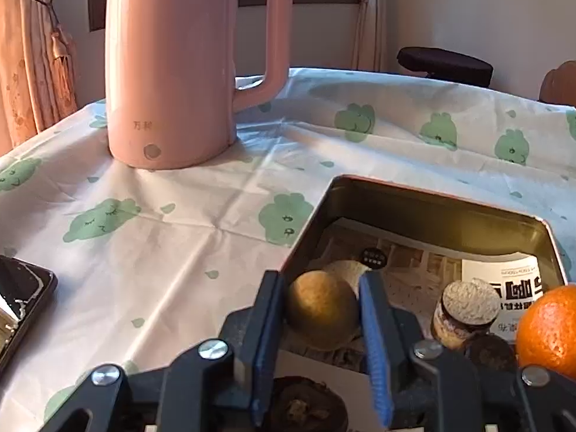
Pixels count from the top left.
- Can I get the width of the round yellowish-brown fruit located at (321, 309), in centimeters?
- 2.6 cm.
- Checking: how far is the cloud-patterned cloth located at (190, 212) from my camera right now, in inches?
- 10.3 in.
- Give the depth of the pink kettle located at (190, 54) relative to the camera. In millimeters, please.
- 285 mm.
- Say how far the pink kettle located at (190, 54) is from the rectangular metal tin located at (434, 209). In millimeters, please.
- 237 mm.
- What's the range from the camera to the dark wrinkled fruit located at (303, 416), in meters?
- 0.117 m.
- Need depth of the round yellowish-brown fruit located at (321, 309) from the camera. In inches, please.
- 4.2 in.
